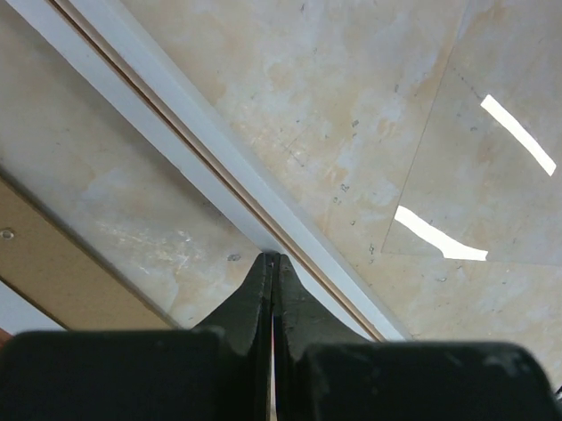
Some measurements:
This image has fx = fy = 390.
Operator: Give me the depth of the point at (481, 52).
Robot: About 16.4 cm.
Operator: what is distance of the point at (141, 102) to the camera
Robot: It's about 12.9 cm away.
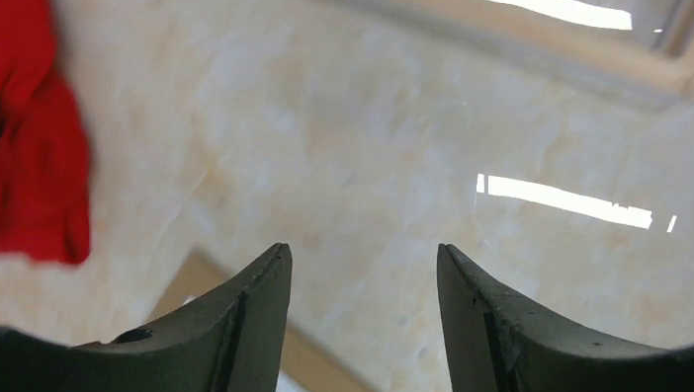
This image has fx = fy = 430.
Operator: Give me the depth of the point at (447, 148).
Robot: About 24.0 cm.
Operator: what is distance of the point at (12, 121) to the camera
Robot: It's about 25.2 cm away.
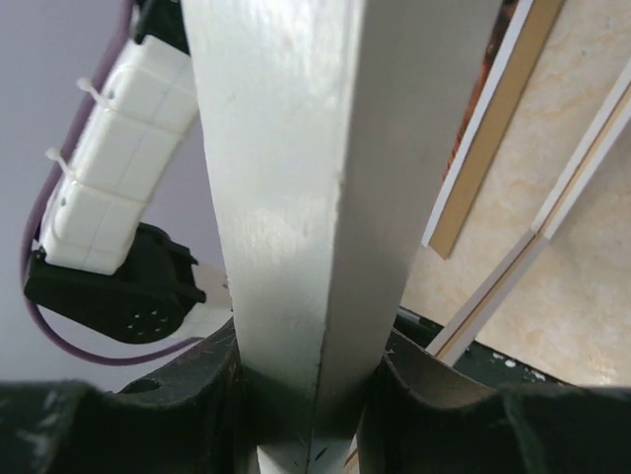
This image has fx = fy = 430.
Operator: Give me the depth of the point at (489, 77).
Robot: About 45.0 cm.
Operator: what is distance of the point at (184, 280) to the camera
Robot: It's about 37.9 cm away.
